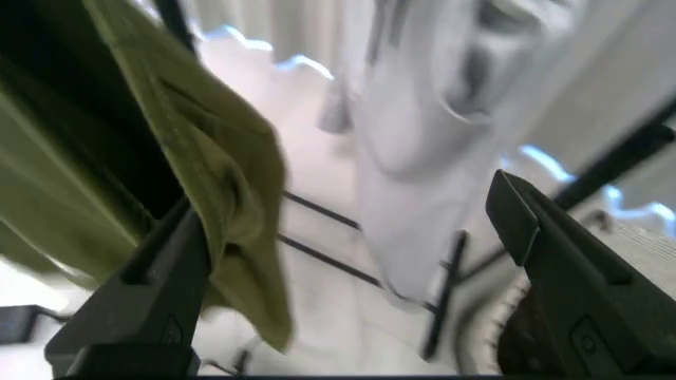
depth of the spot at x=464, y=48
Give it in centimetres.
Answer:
I'd say 27.4 cm.
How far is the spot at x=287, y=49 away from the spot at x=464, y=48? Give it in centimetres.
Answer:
I'd say 128.3 cm.
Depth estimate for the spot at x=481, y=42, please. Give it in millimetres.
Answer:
The spot at x=481, y=42 sits about 265 mm away.
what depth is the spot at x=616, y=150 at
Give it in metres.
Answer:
0.438 m from the camera.
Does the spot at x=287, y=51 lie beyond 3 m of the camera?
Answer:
Nope
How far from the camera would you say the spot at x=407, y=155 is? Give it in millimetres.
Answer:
457 mm.
